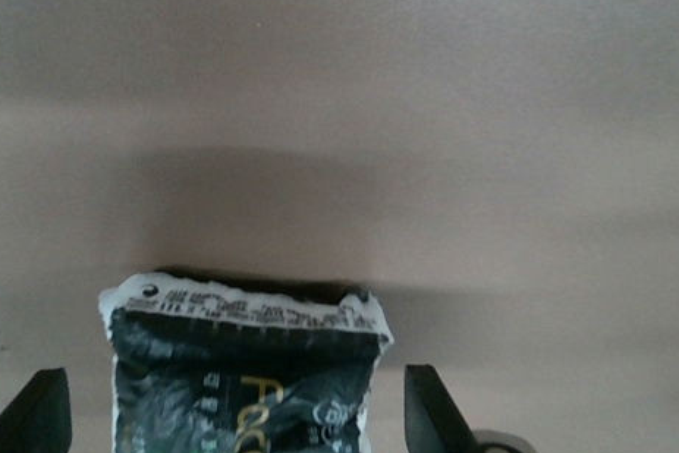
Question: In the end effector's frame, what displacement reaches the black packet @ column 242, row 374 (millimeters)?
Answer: 2 mm to the right, 10 mm up, 19 mm back

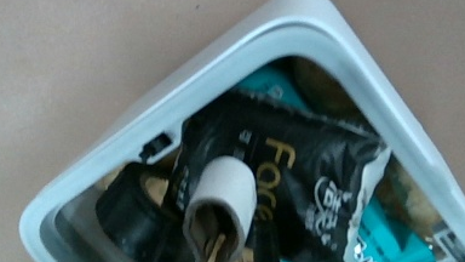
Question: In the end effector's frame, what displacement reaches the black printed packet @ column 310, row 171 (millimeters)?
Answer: 30 mm to the right, 30 mm up, 8 mm back

